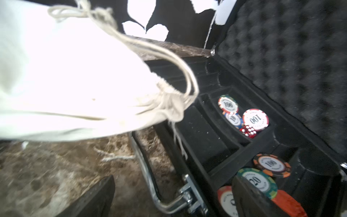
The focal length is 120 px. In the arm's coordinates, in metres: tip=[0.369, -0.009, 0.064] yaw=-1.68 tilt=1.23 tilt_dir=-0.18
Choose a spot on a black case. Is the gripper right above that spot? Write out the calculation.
Black case: at (281, 56)
Spot straight below the gripper: (163, 196)
Error right in the image ≈ 0.182 m
Error up in the image ≈ 0.182 m
Image right, in the arm's axes = (cos(yaw), sin(yaw)) = (cos(-1.68), sin(-1.68)) = (-0.109, -0.994)
Image up, in the arm's axes = (-sin(yaw), cos(yaw)) = (0.994, -0.109)
Move = error right × image right + error up × image up = 0.182 × (-0.109, -0.994) + 0.182 × (0.994, -0.109) = (0.161, -0.201) m
New position = tip + move = (0.369, -0.009) + (0.161, -0.201) = (0.530, -0.210) m
Distance to move = √(0.161² + (-0.201)²) = 0.258 m
Lined up (within 0.02 m)? 0.258 ≥ 0.02, so no
